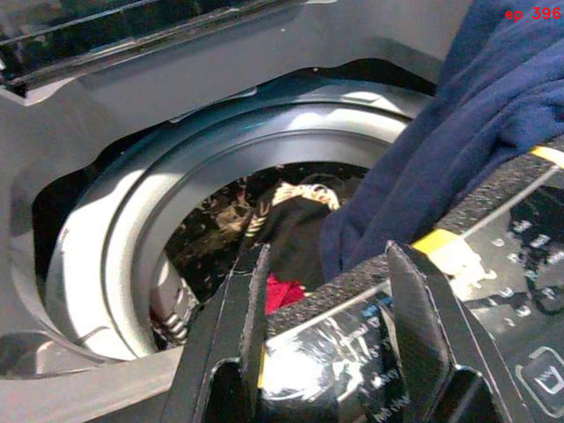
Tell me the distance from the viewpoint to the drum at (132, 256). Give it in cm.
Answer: 35.1
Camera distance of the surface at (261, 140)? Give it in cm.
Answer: 45.6
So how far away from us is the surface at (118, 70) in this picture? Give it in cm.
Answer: 29.6
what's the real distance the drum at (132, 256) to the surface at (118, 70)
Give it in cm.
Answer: 17.1
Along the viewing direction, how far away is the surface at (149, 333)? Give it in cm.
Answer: 33.2
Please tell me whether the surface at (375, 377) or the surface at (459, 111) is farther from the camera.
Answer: surface at (459, 111)
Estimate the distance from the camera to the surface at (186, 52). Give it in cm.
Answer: 31.3
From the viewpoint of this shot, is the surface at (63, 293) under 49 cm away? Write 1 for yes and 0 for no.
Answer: 1
